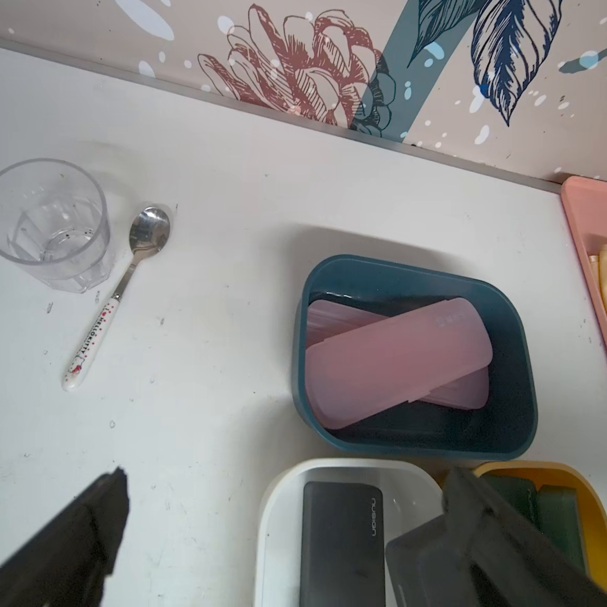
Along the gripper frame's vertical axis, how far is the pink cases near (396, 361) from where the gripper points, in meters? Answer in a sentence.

Move the gripper 0.132 meters down.

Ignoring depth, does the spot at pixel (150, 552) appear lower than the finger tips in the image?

Yes.

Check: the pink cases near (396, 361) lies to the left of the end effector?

No.

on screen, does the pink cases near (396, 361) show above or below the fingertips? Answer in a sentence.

In the camera image, the pink cases near (396, 361) is above the fingertips.

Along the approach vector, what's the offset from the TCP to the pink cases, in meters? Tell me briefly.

About 0.219 meters along the axis.

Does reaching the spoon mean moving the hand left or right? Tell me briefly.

Left, no doubt.

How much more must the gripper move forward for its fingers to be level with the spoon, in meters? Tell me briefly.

The spoon: 0.205 meters.

